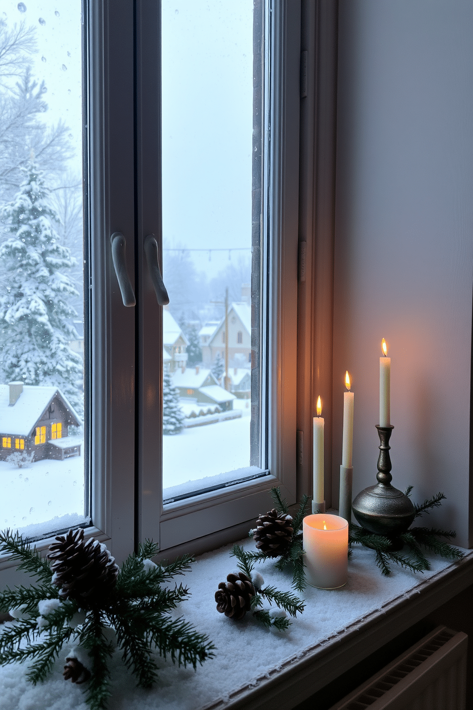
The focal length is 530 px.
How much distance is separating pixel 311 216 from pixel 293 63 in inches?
12.9

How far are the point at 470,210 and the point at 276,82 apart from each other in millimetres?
490

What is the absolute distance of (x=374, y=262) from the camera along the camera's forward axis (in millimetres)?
1166

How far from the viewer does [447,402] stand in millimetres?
1052

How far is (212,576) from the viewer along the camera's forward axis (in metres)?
0.93

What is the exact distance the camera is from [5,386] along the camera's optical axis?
0.78m

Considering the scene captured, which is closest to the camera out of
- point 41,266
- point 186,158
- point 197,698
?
point 197,698

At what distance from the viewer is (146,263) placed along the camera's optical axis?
92 cm

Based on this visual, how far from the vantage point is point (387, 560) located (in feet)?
3.22

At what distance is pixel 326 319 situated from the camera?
1.24m

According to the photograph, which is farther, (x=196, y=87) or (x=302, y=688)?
(x=196, y=87)

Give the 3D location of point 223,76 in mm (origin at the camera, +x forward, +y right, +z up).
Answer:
(1069, -26, 558)

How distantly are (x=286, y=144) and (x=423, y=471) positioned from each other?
2.46 ft

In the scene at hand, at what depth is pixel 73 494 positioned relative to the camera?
87 cm

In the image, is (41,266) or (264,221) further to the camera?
(264,221)

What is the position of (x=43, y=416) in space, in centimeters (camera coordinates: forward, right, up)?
(82, -30, -10)

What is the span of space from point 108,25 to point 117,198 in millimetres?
266

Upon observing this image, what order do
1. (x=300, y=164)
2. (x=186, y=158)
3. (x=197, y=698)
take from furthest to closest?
(x=300, y=164) → (x=186, y=158) → (x=197, y=698)

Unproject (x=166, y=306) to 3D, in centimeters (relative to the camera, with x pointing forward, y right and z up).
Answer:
(100, -13, 9)

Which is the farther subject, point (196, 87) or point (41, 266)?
point (196, 87)

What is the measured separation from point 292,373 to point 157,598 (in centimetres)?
62

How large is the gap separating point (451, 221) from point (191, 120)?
54 cm

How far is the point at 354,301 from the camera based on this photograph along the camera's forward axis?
1.21 meters
